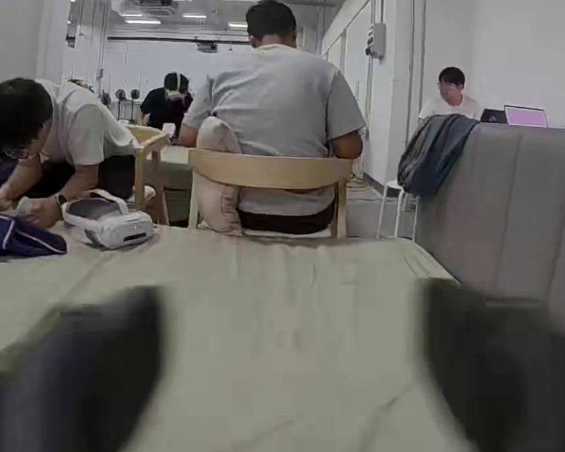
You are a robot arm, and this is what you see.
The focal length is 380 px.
Prompt: depth from camera for the spot at pixel (143, 176)
Round it. Don't use digits.
Response: one hundred forty-two centimetres

Prompt: The spot at pixel (67, 239) — depth? Round it. Don't use digits.
Response: ninety-two centimetres

Prompt: Let me know whether the spot at pixel (338, 448) is farther from the camera than 24 centimetres. True or false?
Response: true

Prompt: Camera-to-spot at pixel (282, 35) range? Round it. Don't use digits.
Response: one hundred nineteen centimetres

Prompt: depth from camera for the spot at pixel (149, 117)
Round it. Don't use digits.
Response: three hundred twenty-nine centimetres

Prompt: Roughly how far is the spot at pixel (338, 448) from the spot at pixel (149, 117) in the actual scene? Round it. Don't use digits.
Response: three hundred forty centimetres

Prompt: Could you estimate how far the spot at pixel (306, 295) is from the camera? Round it. Don't use digits.
Response: seventy-nine centimetres

